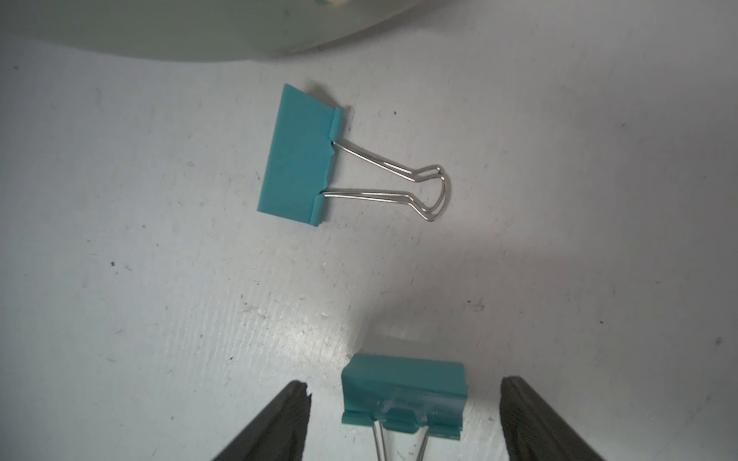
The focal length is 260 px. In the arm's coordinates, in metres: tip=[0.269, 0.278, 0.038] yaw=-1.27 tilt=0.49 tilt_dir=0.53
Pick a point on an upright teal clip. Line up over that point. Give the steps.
Upright teal clip: pixel (403, 395)
Spot straight below the gripper: (396, 384)
Offset right in the image ≈ 0.003 m
Offset up in the image ≈ -0.004 m
Image right, in the arm's axes = (cos(yaw), sin(yaw)) = (cos(-1.27), sin(-1.27)) = (0.296, -0.955)
Image up, in the arm's axes = (-sin(yaw), cos(yaw)) = (0.955, 0.296)
Move = offset right · image right + offset up · image up = 0.003 · (0.296, -0.955) + (-0.004) · (0.955, 0.296) = (-0.003, -0.004) m
New position = tip + move = (0.269, 0.278) + (-0.003, -0.004) = (0.266, 0.274) m
Length of the move = √((-0.003)² + (-0.004)²) = 0.005 m
Already lined up (within 0.02 m)? 0.005 < 0.02, so yes
